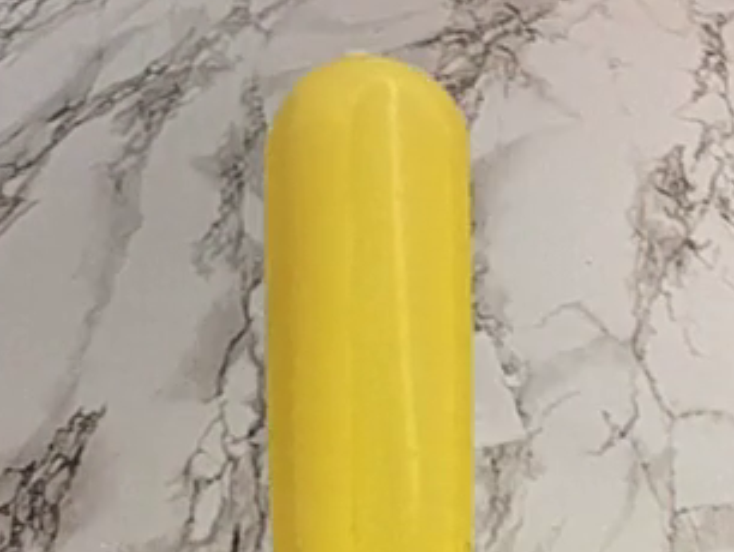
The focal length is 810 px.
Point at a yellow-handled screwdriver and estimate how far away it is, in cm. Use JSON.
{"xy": [363, 457], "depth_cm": 6.5}
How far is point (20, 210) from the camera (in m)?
0.363
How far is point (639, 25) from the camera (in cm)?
45.5
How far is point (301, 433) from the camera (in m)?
0.067
